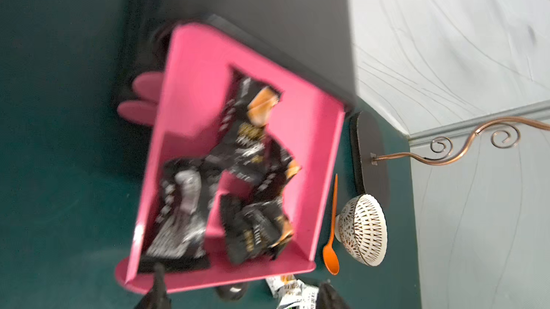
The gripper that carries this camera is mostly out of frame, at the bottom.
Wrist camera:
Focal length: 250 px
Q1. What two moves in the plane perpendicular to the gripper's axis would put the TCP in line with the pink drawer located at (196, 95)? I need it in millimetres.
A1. 36 mm to the left, 42 mm up

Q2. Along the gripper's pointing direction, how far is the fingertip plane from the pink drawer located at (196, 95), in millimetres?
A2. 125 mm

